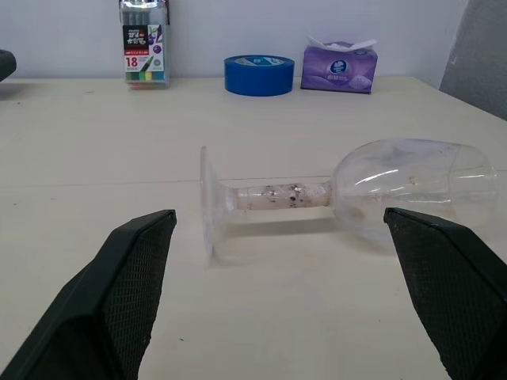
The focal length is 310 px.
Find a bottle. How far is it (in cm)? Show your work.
Pixel: (143, 17)
Edge pixels: (123, 44), (168, 44)
Span in the image = 168 - 123 = 45 px
True span ≈ 7.1 cm
Distance = focal length × true span / span in the image = 310 × 7.1 / 45 = 48.9 cm
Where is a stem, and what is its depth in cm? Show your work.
Pixel: (293, 195)
Edge pixels: (236, 199), (329, 193)
Span in the image = √((329 - 236)² + (199 - 193)²) = 93 px
True span ≈ 6.5 cm
Distance = focal length × true span / span in the image = 310 × 6.5 / 93 = 21.7 cm
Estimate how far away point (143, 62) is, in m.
0.508
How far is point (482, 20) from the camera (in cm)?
55.6
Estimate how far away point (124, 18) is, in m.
0.507
